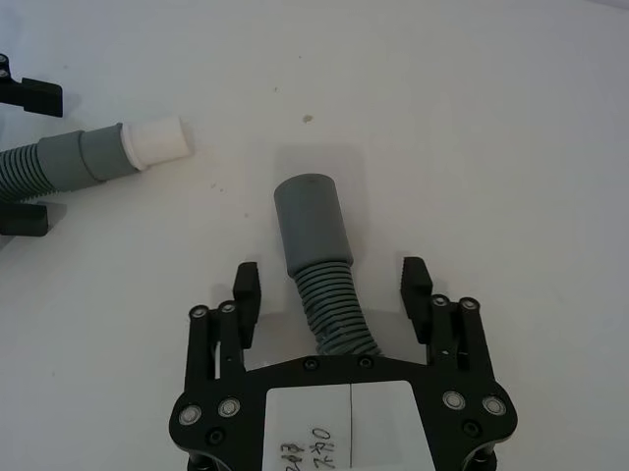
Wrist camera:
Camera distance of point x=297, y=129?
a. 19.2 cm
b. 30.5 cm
a
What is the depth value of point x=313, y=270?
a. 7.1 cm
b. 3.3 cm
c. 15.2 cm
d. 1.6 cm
c
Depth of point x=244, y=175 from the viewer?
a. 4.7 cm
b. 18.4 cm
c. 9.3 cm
b
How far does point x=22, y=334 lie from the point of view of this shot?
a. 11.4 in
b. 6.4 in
b
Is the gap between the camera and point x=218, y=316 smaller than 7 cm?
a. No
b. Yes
a
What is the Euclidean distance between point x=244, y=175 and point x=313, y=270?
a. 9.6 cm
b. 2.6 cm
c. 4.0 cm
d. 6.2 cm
d
